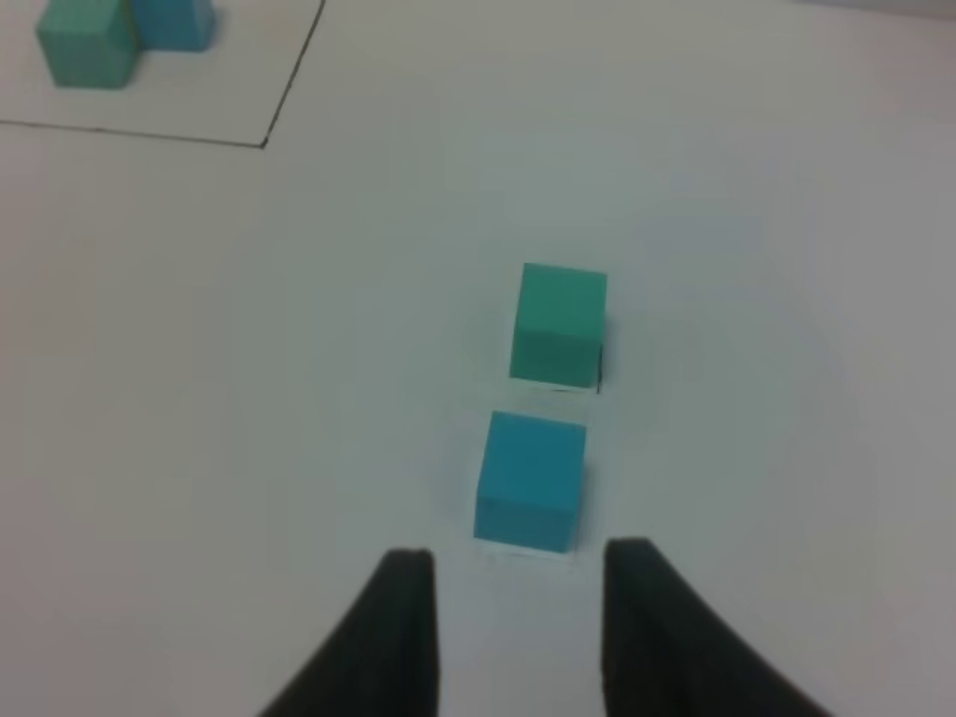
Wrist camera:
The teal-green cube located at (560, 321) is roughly 0.04 m across.
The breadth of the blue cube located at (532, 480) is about 0.04 m.
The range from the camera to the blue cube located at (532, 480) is 0.36 m.
